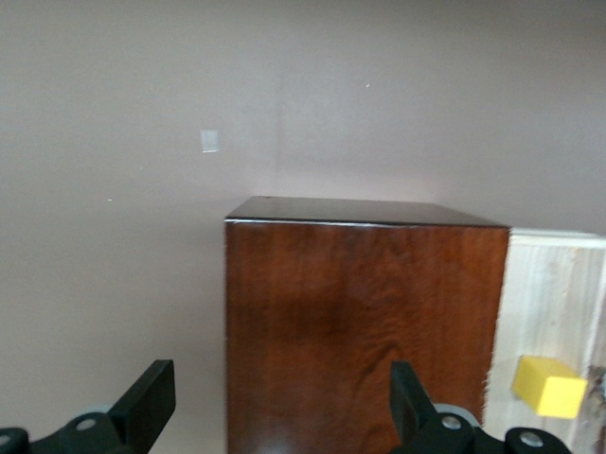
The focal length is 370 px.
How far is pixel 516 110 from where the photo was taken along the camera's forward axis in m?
0.513

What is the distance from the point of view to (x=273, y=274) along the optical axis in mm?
324

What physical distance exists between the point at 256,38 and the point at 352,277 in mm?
352

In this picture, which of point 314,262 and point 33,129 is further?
point 33,129

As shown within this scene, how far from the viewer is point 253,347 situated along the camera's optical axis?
1.104 feet

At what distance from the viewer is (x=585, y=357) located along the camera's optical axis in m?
0.424

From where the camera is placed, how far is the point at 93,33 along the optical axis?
47.4cm

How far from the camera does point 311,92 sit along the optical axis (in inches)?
19.61

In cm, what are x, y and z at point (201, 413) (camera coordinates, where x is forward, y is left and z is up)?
(57.8, 16.6, -29.0)

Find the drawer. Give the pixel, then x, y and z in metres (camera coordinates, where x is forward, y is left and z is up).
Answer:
(554, 294), at (0.448, -0.306, -0.078)

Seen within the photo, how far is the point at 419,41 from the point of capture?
49.2cm

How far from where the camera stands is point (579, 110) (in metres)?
0.517

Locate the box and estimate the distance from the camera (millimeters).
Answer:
(360,303), 332 millimeters

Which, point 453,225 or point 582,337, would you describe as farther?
point 582,337

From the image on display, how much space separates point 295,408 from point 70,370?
40.7 centimetres

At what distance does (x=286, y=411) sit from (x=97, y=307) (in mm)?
352

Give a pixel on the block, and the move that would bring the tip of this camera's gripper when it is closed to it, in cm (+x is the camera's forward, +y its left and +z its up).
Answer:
(548, 386), offset (24.8, -28.6, -11.4)

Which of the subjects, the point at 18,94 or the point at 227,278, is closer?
the point at 227,278

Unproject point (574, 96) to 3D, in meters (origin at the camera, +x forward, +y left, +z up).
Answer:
(0.513, -0.378, 0.191)

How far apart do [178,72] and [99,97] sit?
0.366 ft
